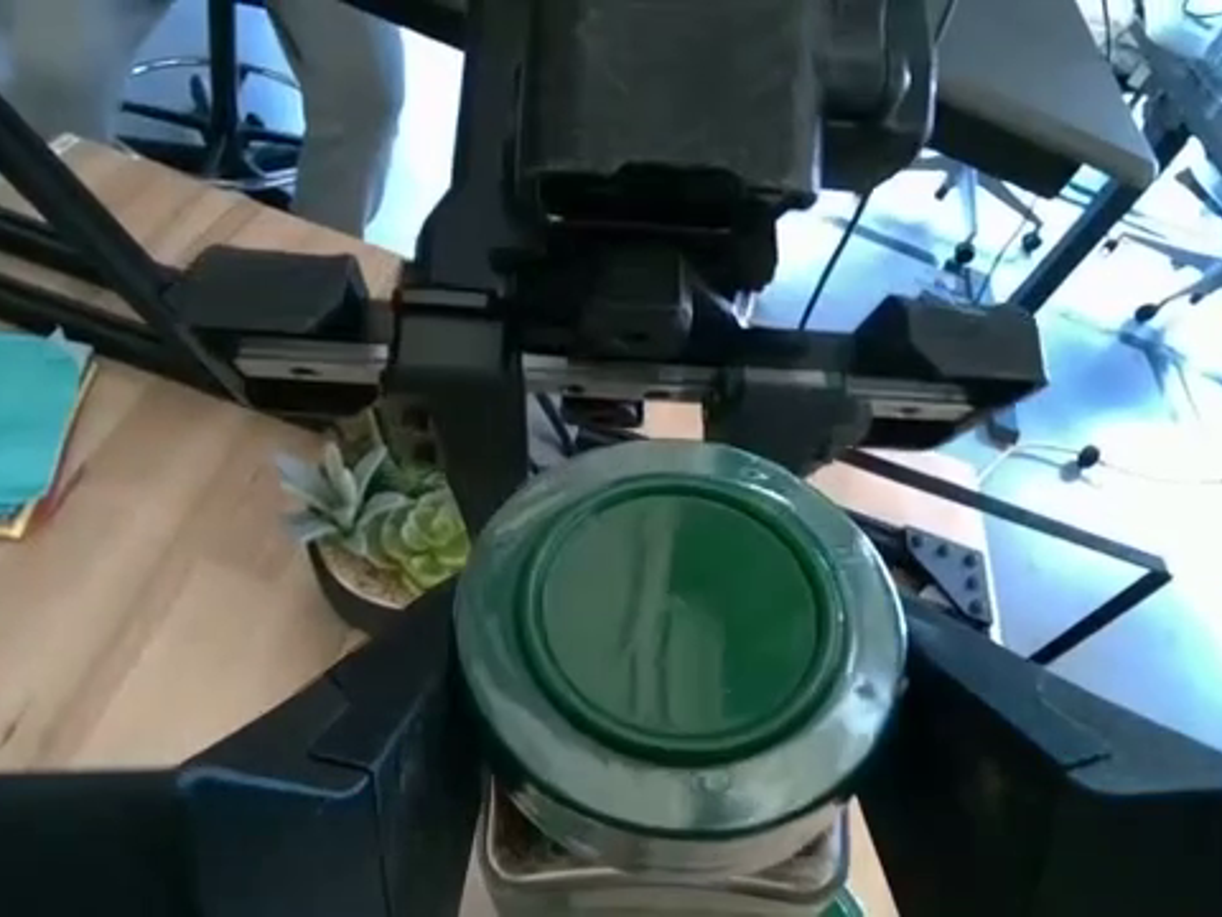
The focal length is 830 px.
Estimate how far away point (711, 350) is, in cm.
17.5
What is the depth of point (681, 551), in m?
0.082
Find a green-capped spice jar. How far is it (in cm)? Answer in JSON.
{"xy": [683, 632], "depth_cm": 7.8}
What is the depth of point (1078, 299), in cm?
263.4
